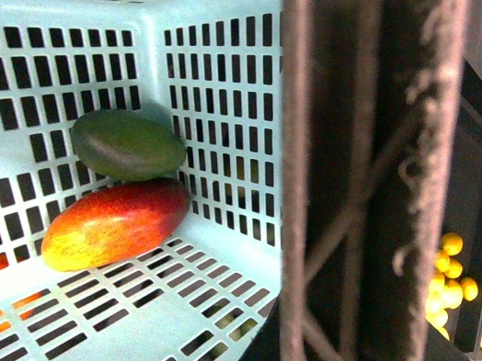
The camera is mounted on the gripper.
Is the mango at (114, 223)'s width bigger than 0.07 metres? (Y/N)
N.
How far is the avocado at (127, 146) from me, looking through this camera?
0.262 metres.
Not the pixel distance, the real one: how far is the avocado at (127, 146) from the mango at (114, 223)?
0.056 metres.
